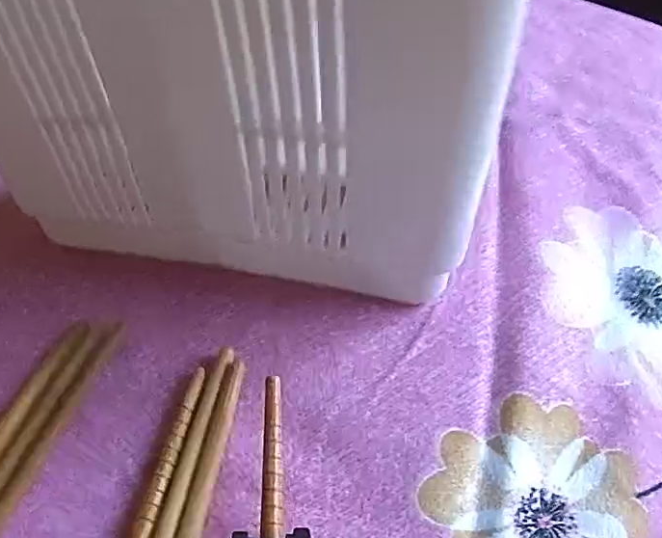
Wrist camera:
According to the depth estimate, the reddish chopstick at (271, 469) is 5.4 in from the camera.
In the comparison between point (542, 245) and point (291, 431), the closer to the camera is point (291, 431).
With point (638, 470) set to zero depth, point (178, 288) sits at 1.4 in.
